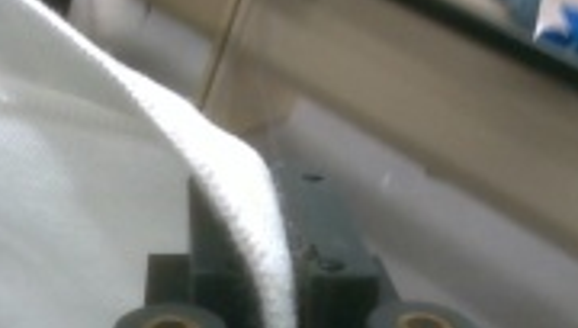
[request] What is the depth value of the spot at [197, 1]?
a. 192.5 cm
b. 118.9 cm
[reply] a
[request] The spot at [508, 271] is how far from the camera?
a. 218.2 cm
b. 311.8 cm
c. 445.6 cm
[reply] a
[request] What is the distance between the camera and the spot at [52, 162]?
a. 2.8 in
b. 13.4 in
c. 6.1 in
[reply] c
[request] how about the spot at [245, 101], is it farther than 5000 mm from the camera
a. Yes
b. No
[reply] b
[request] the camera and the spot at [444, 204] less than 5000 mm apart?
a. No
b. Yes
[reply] b
